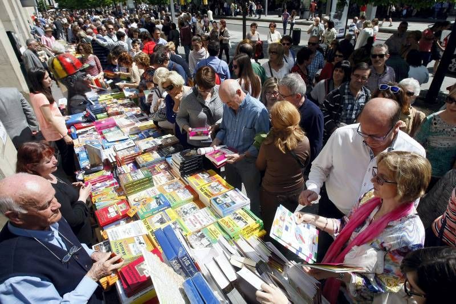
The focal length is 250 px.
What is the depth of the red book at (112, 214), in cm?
235.0
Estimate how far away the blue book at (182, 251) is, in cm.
171.2
